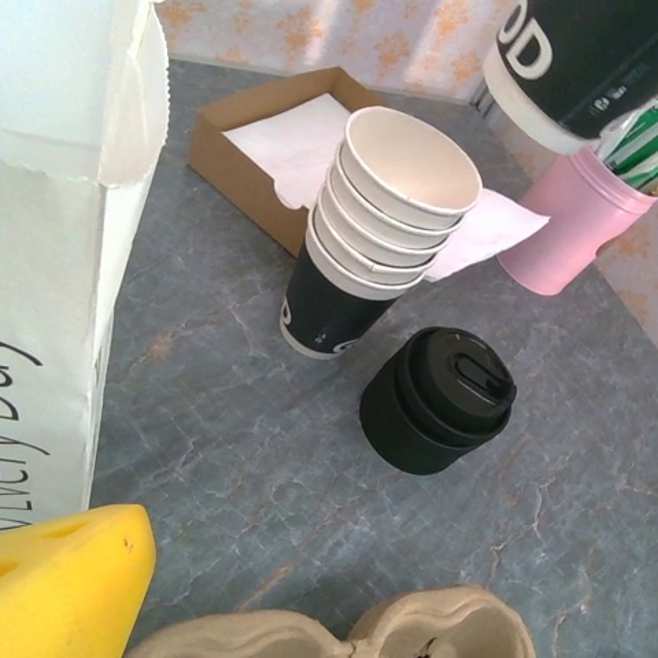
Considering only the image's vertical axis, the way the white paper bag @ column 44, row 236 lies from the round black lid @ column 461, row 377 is up.
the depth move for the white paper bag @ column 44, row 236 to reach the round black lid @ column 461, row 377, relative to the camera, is farther
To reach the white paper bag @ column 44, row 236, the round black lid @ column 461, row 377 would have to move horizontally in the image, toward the left.
